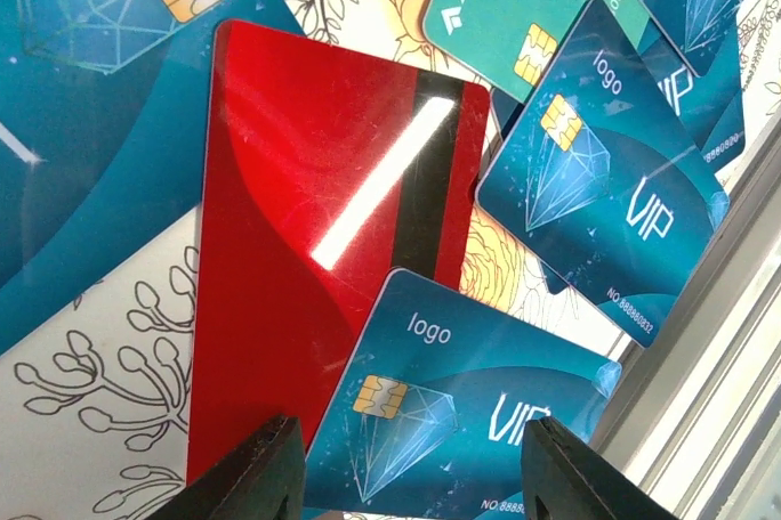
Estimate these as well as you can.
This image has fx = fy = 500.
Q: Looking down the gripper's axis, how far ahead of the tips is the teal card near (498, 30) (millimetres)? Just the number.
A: 38
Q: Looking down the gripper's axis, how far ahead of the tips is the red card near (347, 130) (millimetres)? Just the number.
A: 19
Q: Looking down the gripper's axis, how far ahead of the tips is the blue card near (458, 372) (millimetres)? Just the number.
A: 22
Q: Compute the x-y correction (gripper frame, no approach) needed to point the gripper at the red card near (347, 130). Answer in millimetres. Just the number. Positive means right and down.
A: (-12, -56)
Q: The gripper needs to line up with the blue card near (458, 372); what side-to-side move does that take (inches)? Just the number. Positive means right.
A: 0.4
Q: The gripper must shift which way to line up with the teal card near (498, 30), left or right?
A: right
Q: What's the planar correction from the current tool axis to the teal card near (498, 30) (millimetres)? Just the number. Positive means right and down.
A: (16, -73)
